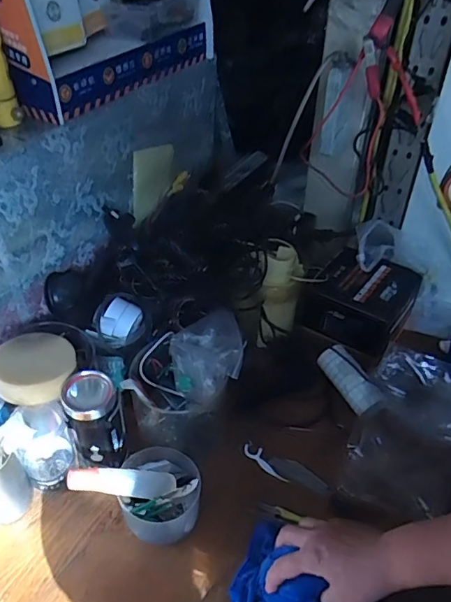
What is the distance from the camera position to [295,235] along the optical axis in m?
0.821

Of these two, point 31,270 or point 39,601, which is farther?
point 31,270

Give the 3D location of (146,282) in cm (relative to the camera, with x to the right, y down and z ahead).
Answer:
(-11.3, -2.3, 69.9)

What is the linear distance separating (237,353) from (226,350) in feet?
0.047

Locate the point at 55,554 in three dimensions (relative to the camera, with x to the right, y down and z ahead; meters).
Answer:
(-0.200, 0.296, 0.543)

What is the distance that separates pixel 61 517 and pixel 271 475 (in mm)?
267

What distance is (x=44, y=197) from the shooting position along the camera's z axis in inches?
24.83

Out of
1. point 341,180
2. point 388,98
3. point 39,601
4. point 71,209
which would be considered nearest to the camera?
point 39,601

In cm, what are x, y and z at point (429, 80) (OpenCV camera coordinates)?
(26.1, -28.4, 71.6)

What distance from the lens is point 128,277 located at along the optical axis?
2.285 feet

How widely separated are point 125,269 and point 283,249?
248 millimetres

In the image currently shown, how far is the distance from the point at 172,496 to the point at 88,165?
0.441 metres

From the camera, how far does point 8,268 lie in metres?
0.613

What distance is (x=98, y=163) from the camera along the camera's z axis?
2.270ft

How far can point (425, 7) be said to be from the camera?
678mm

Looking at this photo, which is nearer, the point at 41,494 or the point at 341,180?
the point at 41,494

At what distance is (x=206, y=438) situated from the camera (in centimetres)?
65.4

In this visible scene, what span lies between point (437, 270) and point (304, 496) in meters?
0.414

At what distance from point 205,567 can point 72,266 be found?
43.5 cm

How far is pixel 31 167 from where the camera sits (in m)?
0.599

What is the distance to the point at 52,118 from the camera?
630mm

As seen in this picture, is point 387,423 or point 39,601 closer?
point 39,601

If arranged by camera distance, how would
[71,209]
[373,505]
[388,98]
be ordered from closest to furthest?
1. [373,505]
2. [71,209]
3. [388,98]
